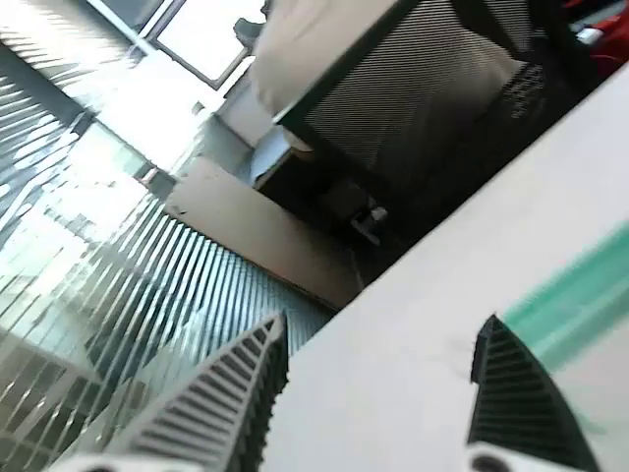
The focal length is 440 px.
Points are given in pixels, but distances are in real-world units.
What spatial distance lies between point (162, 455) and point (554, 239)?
423 mm

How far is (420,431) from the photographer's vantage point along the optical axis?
0.41 metres

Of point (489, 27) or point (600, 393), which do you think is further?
point (489, 27)

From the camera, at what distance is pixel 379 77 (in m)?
0.76

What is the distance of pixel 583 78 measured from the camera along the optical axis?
77.2cm

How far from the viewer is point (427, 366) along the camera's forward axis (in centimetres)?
44.4

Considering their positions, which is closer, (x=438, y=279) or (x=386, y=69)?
(x=438, y=279)

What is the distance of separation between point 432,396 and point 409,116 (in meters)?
0.54

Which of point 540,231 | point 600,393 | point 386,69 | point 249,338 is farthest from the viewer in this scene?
point 386,69

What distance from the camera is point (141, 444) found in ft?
0.27

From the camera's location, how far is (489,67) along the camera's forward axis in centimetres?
79.2

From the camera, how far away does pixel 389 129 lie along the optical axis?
0.82m

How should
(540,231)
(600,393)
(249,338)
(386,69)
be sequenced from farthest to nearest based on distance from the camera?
(386,69) > (540,231) > (600,393) > (249,338)

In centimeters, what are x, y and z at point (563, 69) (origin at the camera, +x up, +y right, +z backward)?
(29.6, 43.5, -78.2)

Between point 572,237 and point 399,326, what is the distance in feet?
0.66

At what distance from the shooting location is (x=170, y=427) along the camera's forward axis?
8.5 cm

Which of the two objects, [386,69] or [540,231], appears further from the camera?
[386,69]

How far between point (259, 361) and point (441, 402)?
347 millimetres

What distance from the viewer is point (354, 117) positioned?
80.6cm

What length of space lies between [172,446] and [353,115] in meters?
0.77

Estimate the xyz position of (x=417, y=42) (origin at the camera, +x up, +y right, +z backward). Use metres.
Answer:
(0.322, 0.168, -0.737)

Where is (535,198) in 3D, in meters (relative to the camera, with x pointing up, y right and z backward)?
(0.042, 0.231, -0.469)

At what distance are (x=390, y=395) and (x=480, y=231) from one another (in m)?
0.21
